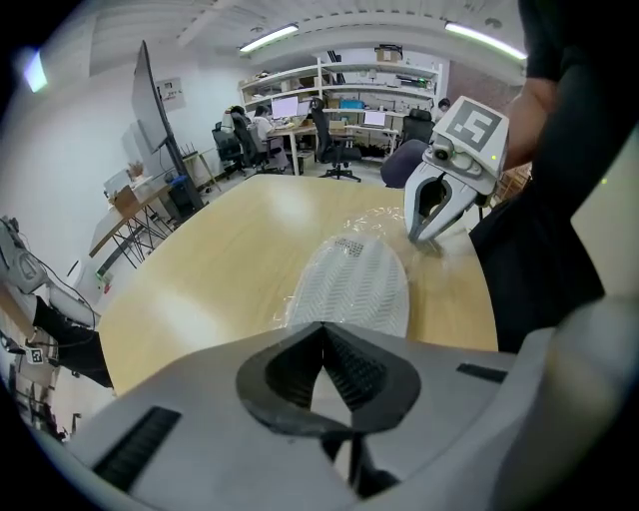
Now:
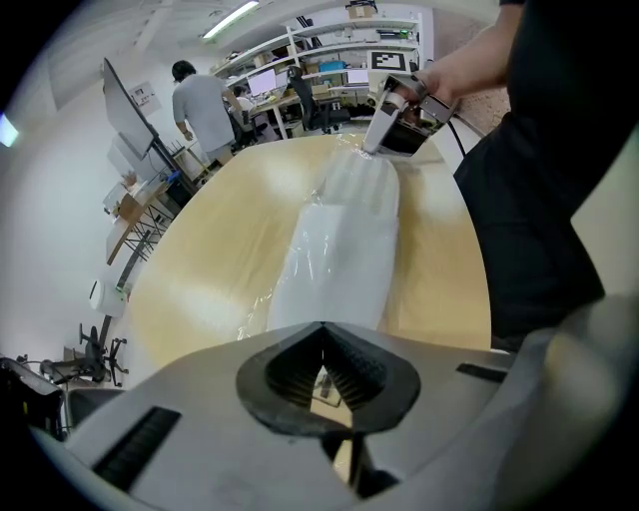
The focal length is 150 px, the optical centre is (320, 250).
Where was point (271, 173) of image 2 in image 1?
[281, 217]
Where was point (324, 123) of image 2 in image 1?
[336, 158]
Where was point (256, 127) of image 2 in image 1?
[270, 149]
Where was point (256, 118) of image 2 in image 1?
[272, 140]
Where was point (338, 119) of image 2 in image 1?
[350, 157]
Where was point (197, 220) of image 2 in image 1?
[187, 254]
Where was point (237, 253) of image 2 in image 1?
[230, 325]
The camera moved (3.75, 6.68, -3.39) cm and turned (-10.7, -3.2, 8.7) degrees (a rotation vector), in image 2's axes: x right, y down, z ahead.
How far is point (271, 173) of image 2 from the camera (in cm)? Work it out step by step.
Match in image 1: (281, 217)
Lens distortion: too large to triangulate
Estimated depth ≈ 30.5 cm
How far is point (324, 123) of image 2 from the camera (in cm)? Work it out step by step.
Match in image 1: (336, 158)
Lens distortion: too large to triangulate
Estimated depth ≈ 153.9 cm
